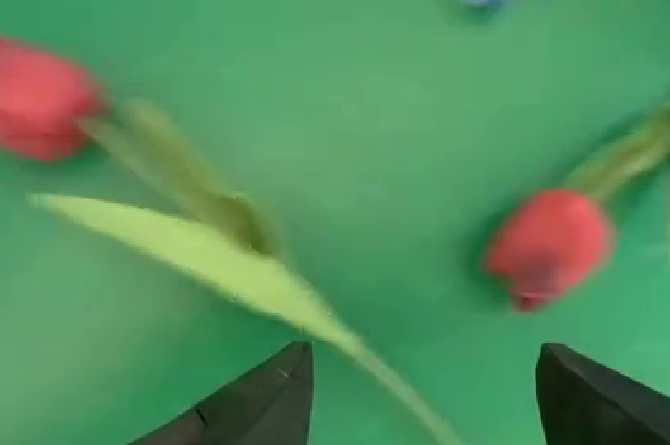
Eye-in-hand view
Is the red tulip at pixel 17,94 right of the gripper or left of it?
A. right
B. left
B.

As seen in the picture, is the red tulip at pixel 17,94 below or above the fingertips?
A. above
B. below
A.

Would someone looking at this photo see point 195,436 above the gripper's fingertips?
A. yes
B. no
B.

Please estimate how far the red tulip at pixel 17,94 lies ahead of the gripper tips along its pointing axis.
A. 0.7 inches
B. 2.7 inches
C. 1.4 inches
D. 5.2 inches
B.

